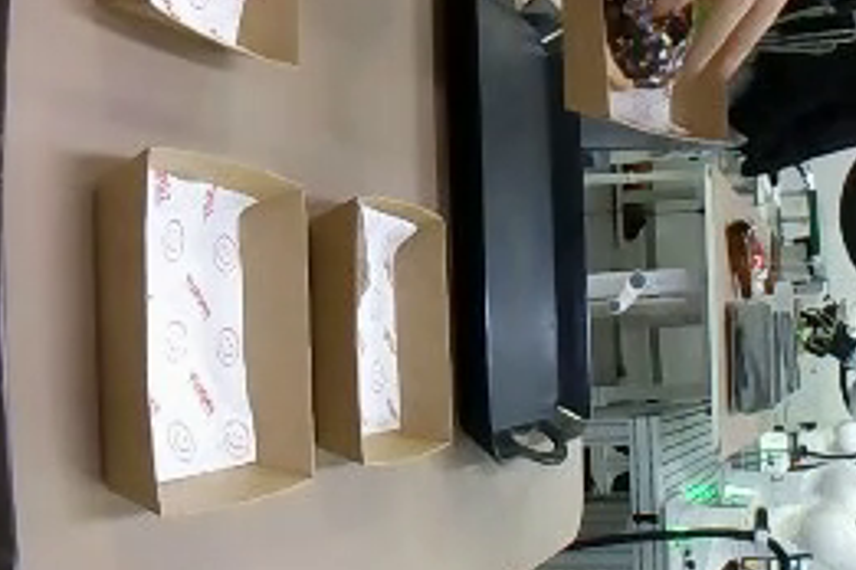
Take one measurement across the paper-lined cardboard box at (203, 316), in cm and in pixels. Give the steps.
True span: about 15.7 cm
Opposite edges: (198, 154), (209, 507)
Apparent span = sqrt((209 - 198)^2 + (507 - 154)^2) = 353 px
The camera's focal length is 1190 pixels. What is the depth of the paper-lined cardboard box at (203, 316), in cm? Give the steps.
Distance = focal length * true span / apparent span = 1190 * 15.7 / 353 = 52.9 cm
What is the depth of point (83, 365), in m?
0.433
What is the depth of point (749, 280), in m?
2.754
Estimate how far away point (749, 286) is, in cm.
274.5
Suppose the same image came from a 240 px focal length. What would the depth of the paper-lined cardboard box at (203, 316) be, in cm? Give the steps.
Distance = focal length * true span / apparent span = 240 * 15.7 / 353 = 10.7 cm
